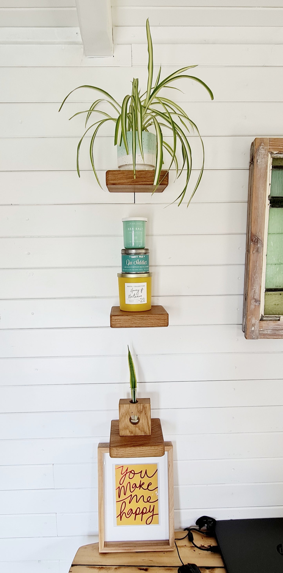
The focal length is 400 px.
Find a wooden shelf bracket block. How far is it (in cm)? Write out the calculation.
Location: (136, 184)
Edge pixels: (106, 181), (168, 181)
Size in pixels = 168 − 106 = 62 px
Physical size ≈ 14.9 cm
Depth = focal length × physical size / size in pixels = 400 × 14.9 / 62 = 96.1 cm
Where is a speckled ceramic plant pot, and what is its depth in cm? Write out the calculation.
Location: (146, 149)
Edge pixels: (118, 164), (156, 142)
Size in pixels = √((156 − 118)² + (164 − 142)²) = 44 px
Physical size ≈ 10.5 cm
Depth = focal length × physical size / size in pixels = 400 × 10.5 / 44 = 95.5 cm
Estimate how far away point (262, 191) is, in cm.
105.5
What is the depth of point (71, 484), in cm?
118.2
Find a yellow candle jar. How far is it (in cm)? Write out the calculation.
Location: (134, 291)
Edge pixels: (133, 273), (136, 311)
Size in pixels = √((136 − 133)² + (311 − 273)²) = 38 px
Physical size ≈ 9.7 cm
Depth = focal length × physical size / size in pixels = 400 × 9.7 / 38 = 102.1 cm
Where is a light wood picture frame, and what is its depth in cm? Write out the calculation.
Location: (109, 505)
Edge pixels: (133, 456), (136, 550)
Size in pixels = √((136 − 133)² + (550 − 456)²) = 94 px
Physical size ≈ 26.7 cm
Depth = focal length × physical size / size in pixels = 400 × 26.7 / 94 = 113.6 cm
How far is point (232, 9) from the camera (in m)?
1.01
